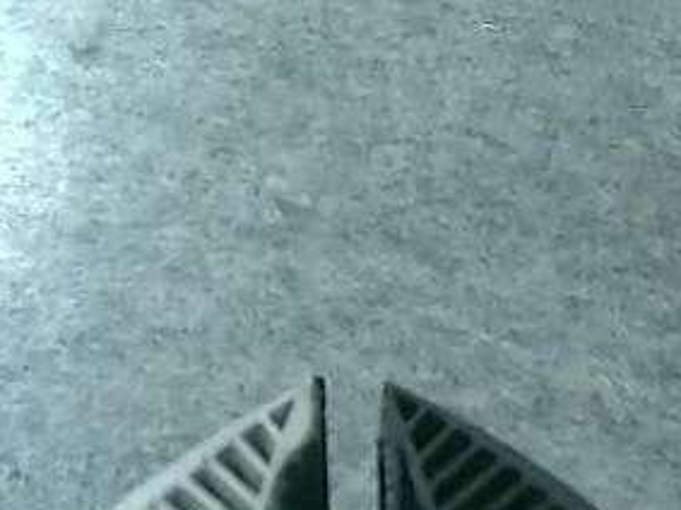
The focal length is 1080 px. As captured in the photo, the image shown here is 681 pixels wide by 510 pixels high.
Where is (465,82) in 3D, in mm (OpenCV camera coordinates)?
(44, -61, 383)

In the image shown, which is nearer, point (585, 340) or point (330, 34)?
point (585, 340)

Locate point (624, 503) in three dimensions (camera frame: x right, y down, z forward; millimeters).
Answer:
(74, 65, 277)

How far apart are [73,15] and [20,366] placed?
153 millimetres

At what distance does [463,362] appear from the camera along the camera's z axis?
305 millimetres

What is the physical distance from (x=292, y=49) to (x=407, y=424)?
283 millimetres

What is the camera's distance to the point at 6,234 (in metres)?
0.33

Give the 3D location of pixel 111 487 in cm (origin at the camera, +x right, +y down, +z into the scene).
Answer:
(-5.6, 5.8, 27.8)

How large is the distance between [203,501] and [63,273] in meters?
0.23

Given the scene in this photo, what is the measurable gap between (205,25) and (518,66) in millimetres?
115

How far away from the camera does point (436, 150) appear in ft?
1.18

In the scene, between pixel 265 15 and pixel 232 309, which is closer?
pixel 232 309

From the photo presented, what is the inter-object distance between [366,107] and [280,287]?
0.08 metres

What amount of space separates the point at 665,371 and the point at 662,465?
0.03 metres

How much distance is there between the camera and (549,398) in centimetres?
29.8

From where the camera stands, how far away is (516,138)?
0.36m

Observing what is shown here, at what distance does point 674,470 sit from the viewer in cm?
28.4

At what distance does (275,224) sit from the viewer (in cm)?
33.7

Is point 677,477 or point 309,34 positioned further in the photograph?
point 309,34

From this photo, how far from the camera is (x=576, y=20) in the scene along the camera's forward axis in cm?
40.9

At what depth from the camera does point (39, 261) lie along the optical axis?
1.067 ft
